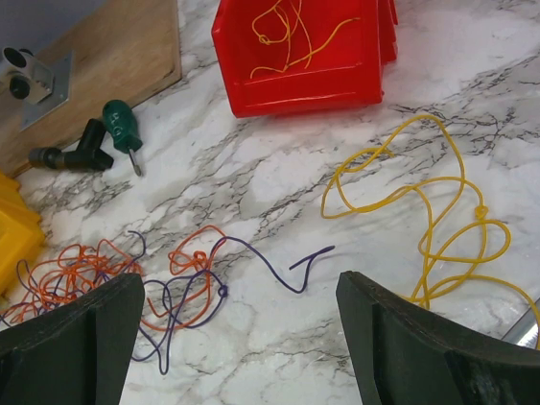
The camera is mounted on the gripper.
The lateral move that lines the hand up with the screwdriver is 0.131 meters to the left.
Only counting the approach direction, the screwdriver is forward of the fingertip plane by 0.257 meters.
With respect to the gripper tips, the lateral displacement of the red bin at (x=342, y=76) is 0.067 meters to the right.
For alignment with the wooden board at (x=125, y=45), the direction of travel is left.
